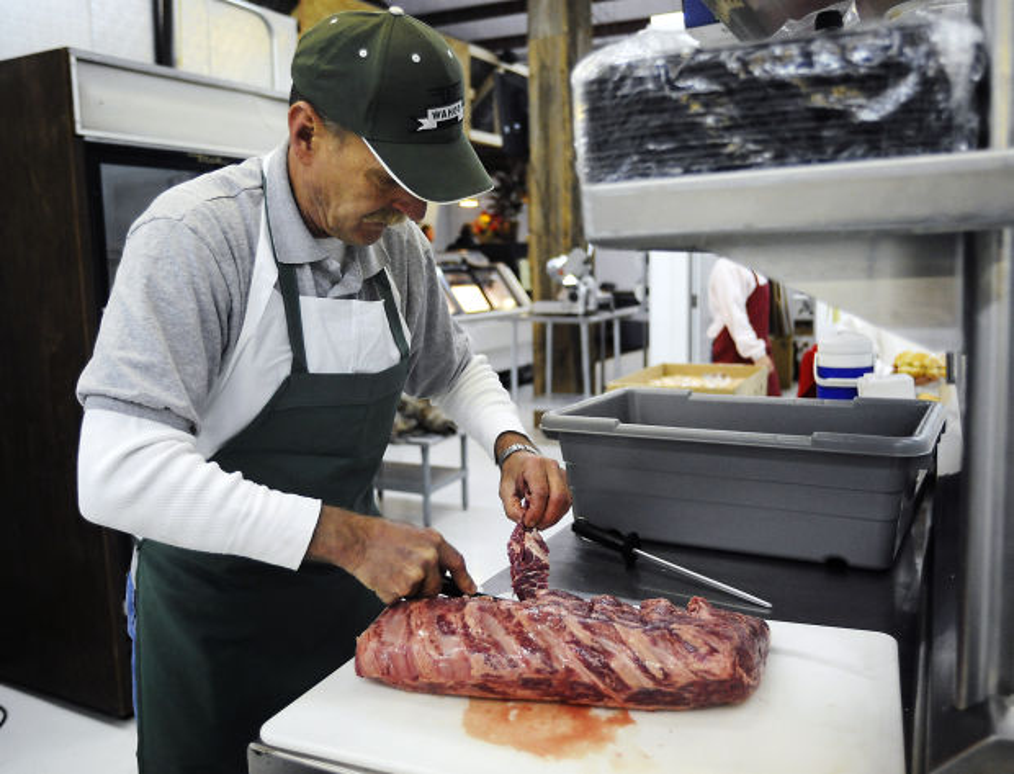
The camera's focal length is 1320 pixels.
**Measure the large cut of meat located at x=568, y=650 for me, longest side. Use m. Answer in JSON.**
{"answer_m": 0.42}

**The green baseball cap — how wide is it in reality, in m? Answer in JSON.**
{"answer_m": 0.15}

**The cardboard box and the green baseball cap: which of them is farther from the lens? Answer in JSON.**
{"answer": "cardboard box"}

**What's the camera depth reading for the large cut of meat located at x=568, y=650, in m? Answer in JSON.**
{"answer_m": 1.34}

